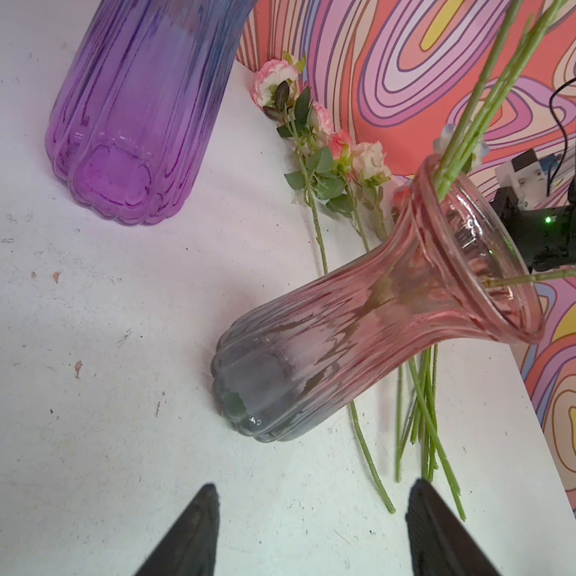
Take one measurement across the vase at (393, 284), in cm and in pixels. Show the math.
Real size ≈ 21.3 cm
Opposite edges: (214, 356), (509, 238)
Size in the image = sqrt((509 - 214)^2 + (356 - 238)^2) = 318 px
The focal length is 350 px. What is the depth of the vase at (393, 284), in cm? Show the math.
Depth = focal length * real size / size in the image = 350 * 21.3 / 318 = 23.4 cm
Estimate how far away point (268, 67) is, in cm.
48.4
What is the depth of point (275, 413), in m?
0.24
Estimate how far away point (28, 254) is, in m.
0.24
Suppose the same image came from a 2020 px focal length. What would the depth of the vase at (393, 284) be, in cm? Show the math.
Depth = focal length * real size / size in the image = 2020 * 21.3 / 318 = 135.3 cm
